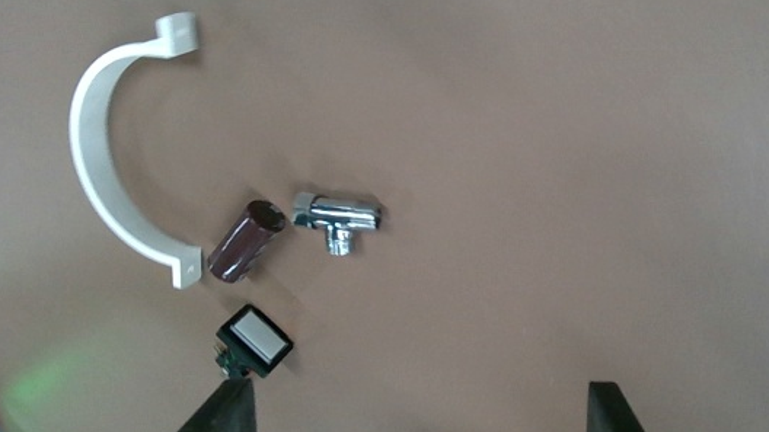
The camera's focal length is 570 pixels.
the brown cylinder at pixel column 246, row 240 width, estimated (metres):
0.03
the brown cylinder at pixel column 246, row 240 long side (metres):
0.07
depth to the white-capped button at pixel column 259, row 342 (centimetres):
42
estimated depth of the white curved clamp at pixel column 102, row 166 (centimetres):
42
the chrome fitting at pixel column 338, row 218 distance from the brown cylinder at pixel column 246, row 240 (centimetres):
7
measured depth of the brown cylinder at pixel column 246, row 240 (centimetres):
39
